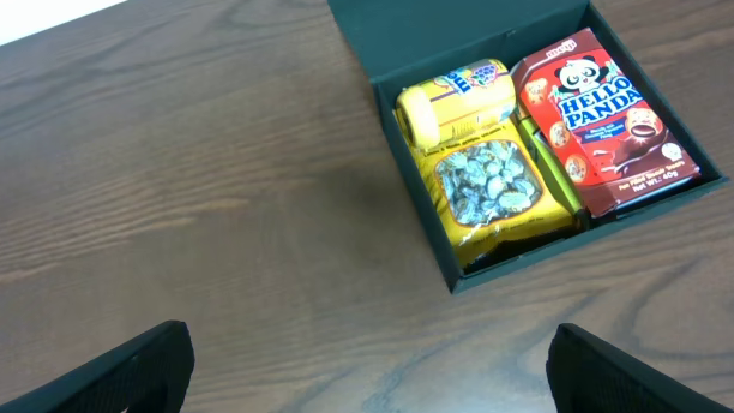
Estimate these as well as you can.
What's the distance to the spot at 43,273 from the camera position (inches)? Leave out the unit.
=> 16.3
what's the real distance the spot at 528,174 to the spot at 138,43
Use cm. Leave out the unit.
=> 49.9
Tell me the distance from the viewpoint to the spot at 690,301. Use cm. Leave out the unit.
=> 31.4
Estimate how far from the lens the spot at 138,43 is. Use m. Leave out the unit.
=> 0.498
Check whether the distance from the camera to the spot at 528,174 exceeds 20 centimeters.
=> Yes.
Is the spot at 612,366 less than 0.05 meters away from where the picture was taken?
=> No.
